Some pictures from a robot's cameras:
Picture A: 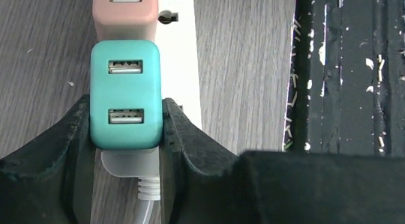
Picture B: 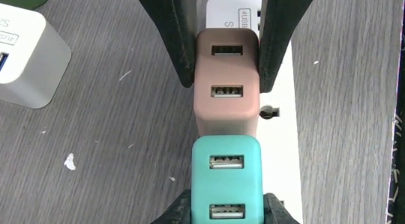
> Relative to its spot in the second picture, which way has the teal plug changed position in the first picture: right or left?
left
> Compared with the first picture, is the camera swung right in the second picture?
no
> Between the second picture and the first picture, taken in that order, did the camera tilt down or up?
down
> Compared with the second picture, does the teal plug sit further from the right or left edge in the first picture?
right
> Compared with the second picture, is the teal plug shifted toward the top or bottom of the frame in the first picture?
top
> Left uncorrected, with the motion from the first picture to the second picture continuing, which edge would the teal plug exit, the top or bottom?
bottom
